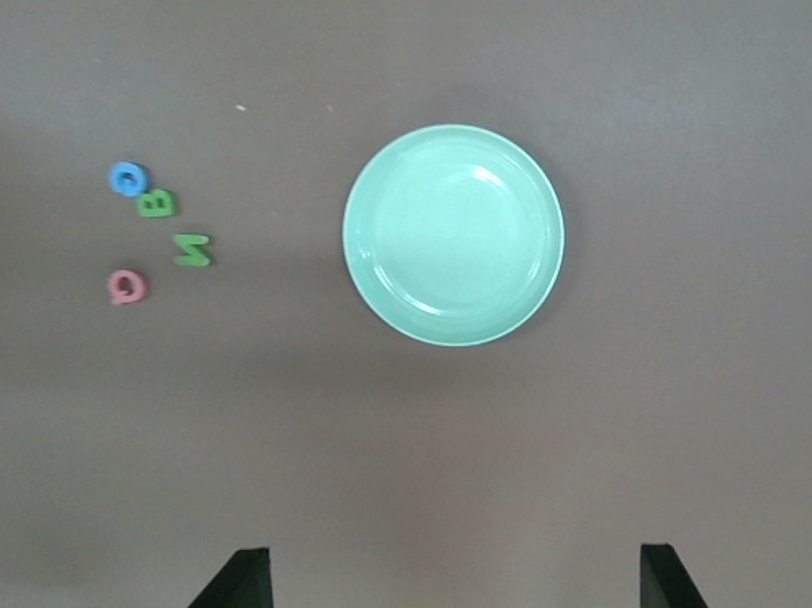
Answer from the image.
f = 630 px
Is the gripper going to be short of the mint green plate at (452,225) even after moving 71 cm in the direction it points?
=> No.
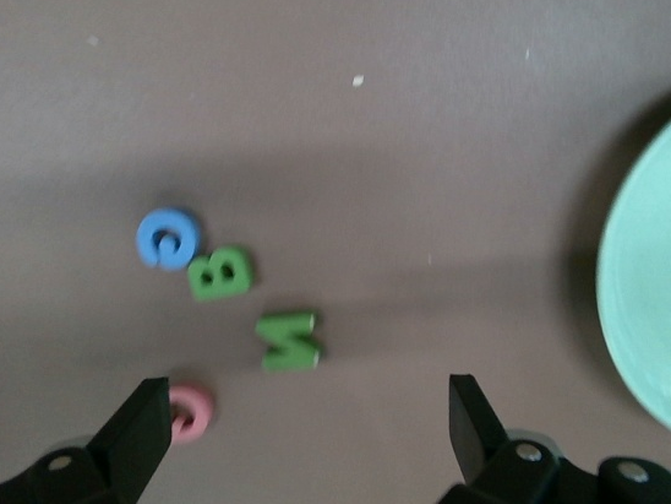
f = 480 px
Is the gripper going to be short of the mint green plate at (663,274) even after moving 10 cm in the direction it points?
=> No.
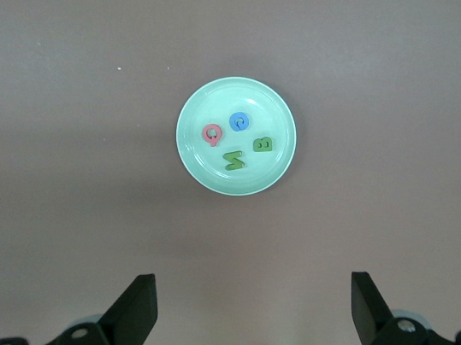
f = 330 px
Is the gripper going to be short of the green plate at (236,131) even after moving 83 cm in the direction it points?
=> No.
